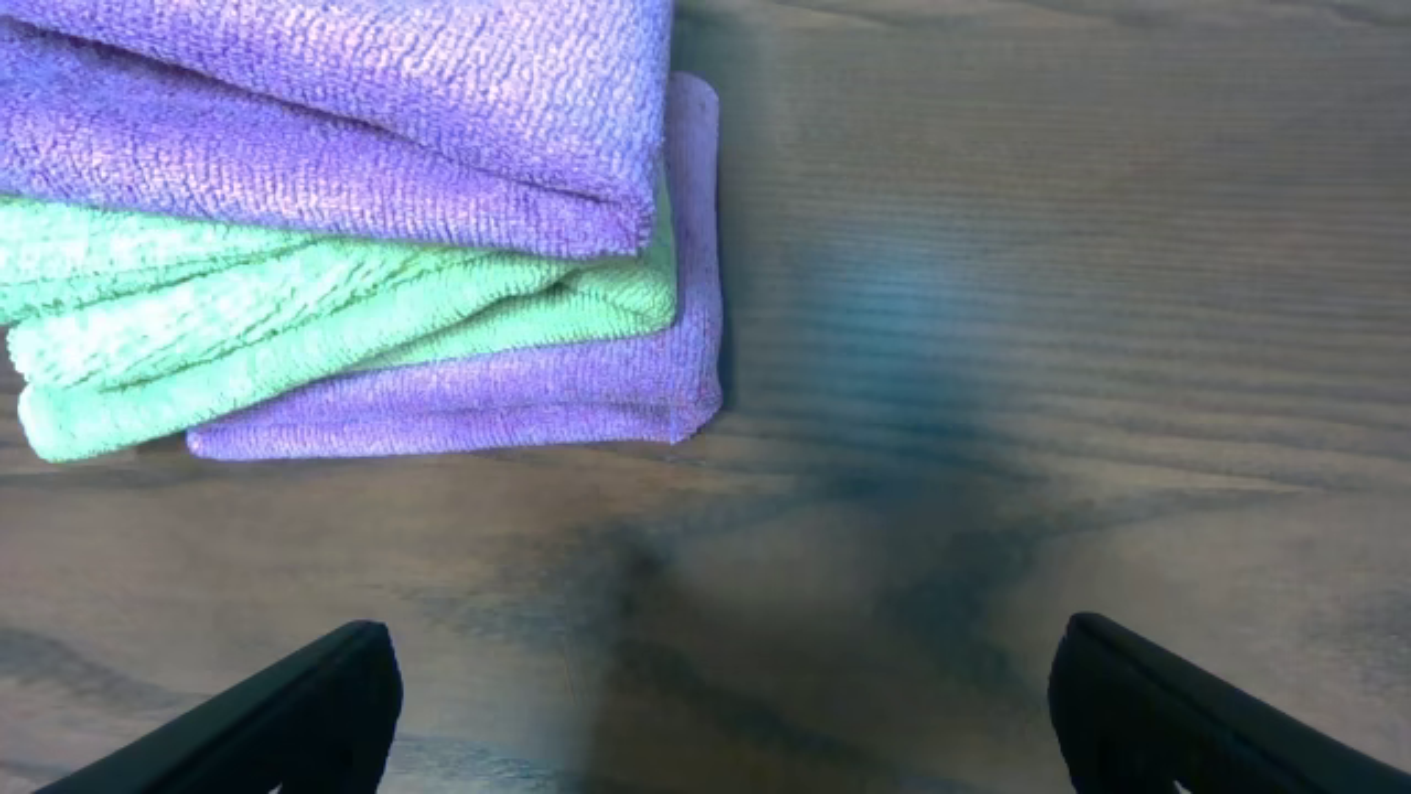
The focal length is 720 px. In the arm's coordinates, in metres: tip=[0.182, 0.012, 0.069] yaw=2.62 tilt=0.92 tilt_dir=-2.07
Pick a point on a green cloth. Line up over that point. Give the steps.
Green cloth: pixel (188, 316)
Where the gripper would land: (713, 696)
Offset right in the image: about -0.112 m
Offset up in the image: about 0.070 m
Image right, in the arm's axes = (cos(yaw), sin(yaw)) = (cos(2.62), sin(2.62)) = (-0.867, 0.498)
Image up, in the arm's axes = (-sin(yaw), cos(yaw)) = (-0.498, -0.867)
Move = offset right * image right + offset up * image up = -0.112 * (-0.867, 0.498) + 0.070 * (-0.498, -0.867) = (0.062, -0.116) m
Goal = tip + move = (0.182, 0.012) + (0.062, -0.116) = (0.244, -0.104) m
Length of the move = sqrt(0.062^2 + (-0.116)^2) = 0.132 m
Already lined up (within 0.02 m)? 0.132 >= 0.02, so no
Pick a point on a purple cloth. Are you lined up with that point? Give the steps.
Purple cloth: pixel (419, 120)
Where the gripper would land: (713, 696)
Offset right in the image: about -0.048 m
Offset up in the image: about 0.082 m
Image right, in the arm's axes = (cos(yaw), sin(yaw)) = (cos(2.62), sin(2.62)) = (-0.867, 0.498)
Image up, in the arm's axes = (-sin(yaw), cos(yaw)) = (-0.498, -0.867)
Move = offset right * image right + offset up * image up = -0.048 * (-0.867, 0.498) + 0.082 * (-0.498, -0.867) = (0.001, -0.095) m
Goal = tip + move = (0.182, 0.012) + (0.001, -0.095) = (0.183, -0.083) m
Length of the move = sqrt(0.001^2 + (-0.095)^2) = 0.095 m
Lined up (within 0.02 m)? 0.095 >= 0.02, so no
